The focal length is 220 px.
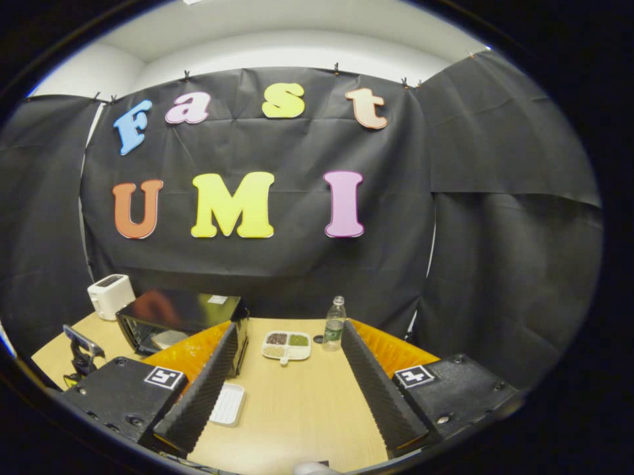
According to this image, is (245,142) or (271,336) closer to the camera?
(271,336)

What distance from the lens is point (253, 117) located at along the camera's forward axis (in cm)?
77.6

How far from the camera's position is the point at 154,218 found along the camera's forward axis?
0.736 meters

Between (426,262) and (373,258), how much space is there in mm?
295

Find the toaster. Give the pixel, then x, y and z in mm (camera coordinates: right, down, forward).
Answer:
[110,295], at (-823, 273, 512)

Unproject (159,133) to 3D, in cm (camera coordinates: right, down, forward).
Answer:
(-72.2, -58.3, 68.0)

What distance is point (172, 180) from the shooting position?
0.733 m

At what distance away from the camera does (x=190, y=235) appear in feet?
2.563

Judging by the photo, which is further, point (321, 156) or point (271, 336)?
point (321, 156)

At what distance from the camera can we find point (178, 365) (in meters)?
0.068

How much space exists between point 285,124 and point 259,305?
0.913m

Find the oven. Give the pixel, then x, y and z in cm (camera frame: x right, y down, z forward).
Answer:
(181,320), at (-32.4, 23.4, 40.5)

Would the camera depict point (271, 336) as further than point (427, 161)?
No

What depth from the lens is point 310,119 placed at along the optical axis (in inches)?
32.14

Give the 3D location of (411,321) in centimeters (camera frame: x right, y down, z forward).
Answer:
(53.0, 50.6, 98.8)

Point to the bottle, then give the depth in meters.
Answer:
(333, 324), 0.579 meters

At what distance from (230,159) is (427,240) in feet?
3.239

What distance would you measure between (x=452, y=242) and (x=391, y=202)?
1.140ft

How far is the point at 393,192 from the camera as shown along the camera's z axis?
894 millimetres

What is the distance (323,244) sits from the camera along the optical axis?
878mm
